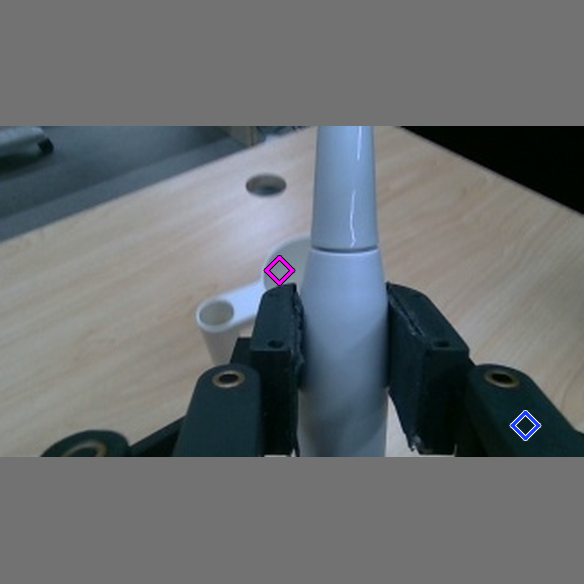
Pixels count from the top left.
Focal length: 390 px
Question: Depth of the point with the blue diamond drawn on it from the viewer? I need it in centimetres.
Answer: 5.7

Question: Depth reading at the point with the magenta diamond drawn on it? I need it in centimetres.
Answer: 36.2

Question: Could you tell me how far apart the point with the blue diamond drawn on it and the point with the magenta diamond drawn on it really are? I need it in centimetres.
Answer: 31.1

